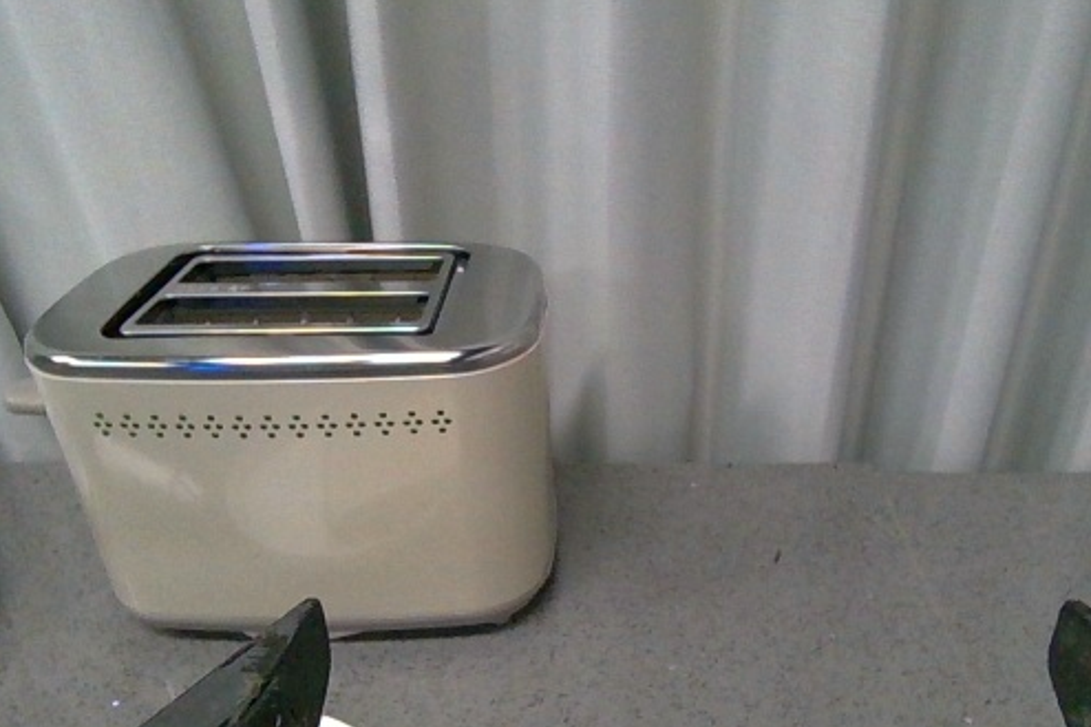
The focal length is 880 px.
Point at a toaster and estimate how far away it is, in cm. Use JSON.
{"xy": [292, 420], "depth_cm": 41.0}
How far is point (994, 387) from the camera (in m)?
0.625
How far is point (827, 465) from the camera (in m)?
0.653
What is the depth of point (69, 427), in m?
0.415
